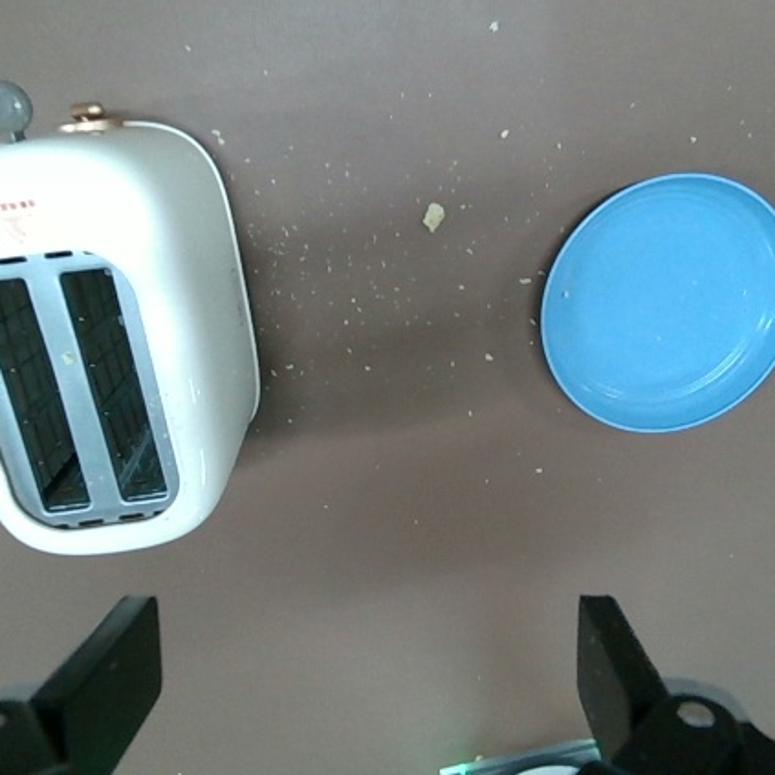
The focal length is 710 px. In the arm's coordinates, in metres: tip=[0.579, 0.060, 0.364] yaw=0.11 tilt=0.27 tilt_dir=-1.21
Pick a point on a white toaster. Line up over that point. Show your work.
White toaster: pixel (74, 270)
Spot straight below the gripper: (364, 255)
Gap right in the picture ~ -0.139 m
Gap up in the picture ~ 0.034 m (as if seen from straight overhead; perspective puts the point's pixel below the landing spot)
Picture right, in the arm's axes = (cos(yaw), sin(yaw)) = (cos(0.11), sin(0.11)) = (0.994, 0.110)
Picture up, in the arm's axes = (-sin(yaw), cos(yaw)) = (-0.110, 0.994)
Move = gap right * picture right + gap up * picture up = -0.139 * (0.994, 0.110) + 0.034 * (-0.110, 0.994) = (-0.142, 0.019) m
New position = tip + move = (0.579, 0.060) + (-0.142, 0.019) = (0.437, 0.079) m
Length of the move = sqrt((-0.142)**2 + 0.019**2) = 0.143 m
Lined up before the move (within 0.02 m)? 0.143 >= 0.02, so no
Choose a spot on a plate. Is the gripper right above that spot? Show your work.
Plate: pixel (673, 290)
Spot straight below the gripper: (364, 255)
Gap right in the picture ~ 0.231 m
Gap up in the picture ~ -0.036 m
Picture right, in the arm's axes = (cos(yaw), sin(yaw)) = (cos(0.11), sin(0.11)) = (0.994, 0.110)
Picture up, in the arm's axes = (-sin(yaw), cos(yaw)) = (-0.110, 0.994)
Move = gap right * picture right + gap up * picture up = 0.231 * (0.994, 0.110) + (-0.036) * (-0.110, 0.994) = (0.234, -0.010) m
New position = tip + move = (0.579, 0.060) + (0.234, -0.010) = (0.813, 0.050) m
Length of the move = sqrt(0.234**2 + (-0.010)**2) = 0.234 m
Lined up (within 0.02 m)? 0.234 >= 0.02, so no
